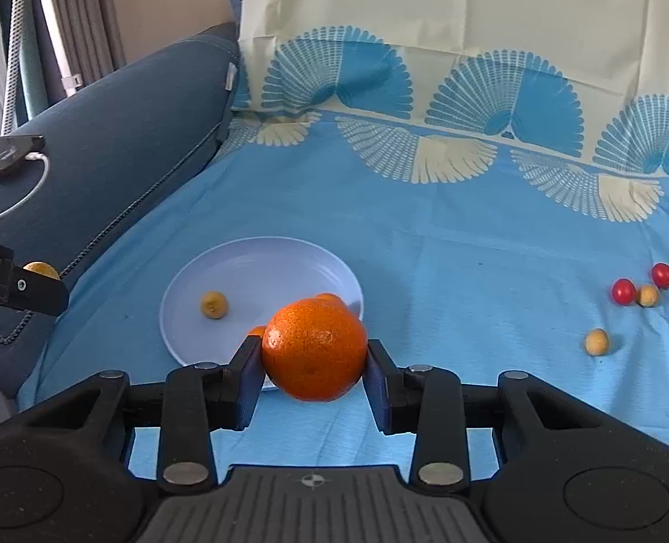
Question: Which is the closer of the two, the vivid orange mandarin @ (314, 357) or pixel (121, 332)?
Answer: the vivid orange mandarin @ (314, 357)

Question: Which is the closer of the two, pixel (117, 51) or pixel (387, 335)?
Answer: pixel (387, 335)

Question: Which is the closer of the two, pixel (240, 11) or pixel (466, 245)?
Answer: pixel (466, 245)

